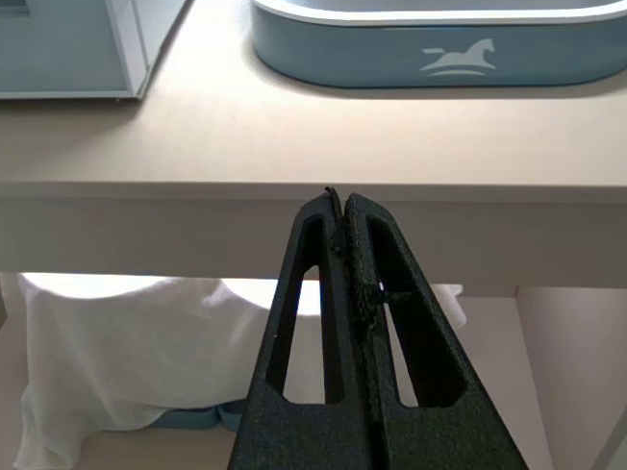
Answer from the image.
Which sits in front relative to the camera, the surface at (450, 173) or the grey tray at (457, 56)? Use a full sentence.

Of the surface at (450, 173) and the grey tray at (457, 56), the shallower in depth is the surface at (450, 173).

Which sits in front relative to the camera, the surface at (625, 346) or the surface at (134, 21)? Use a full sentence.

Of the surface at (625, 346) and the surface at (134, 21), the shallower in depth is the surface at (134, 21).

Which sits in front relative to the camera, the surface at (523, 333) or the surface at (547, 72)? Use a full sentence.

Of the surface at (523, 333) and the surface at (547, 72), the shallower in depth is the surface at (547, 72).

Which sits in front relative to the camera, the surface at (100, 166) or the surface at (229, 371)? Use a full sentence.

Of the surface at (100, 166) and the surface at (229, 371), the shallower in depth is the surface at (100, 166).

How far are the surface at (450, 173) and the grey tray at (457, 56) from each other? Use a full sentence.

From the surface at (450, 173) to the grey tray at (457, 56) it is 11.7 cm.

